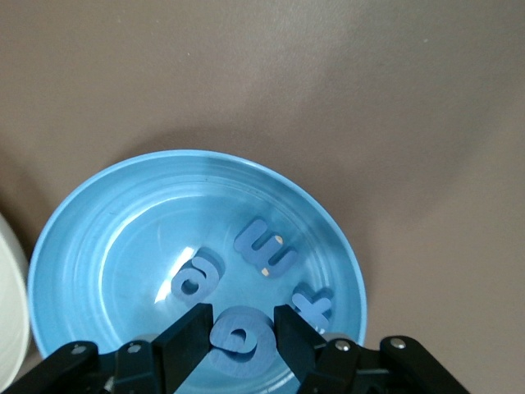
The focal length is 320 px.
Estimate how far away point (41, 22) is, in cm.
17.7
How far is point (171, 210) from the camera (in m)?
0.195
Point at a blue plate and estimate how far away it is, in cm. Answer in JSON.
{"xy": [130, 230], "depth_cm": 19.9}
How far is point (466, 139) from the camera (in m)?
0.184
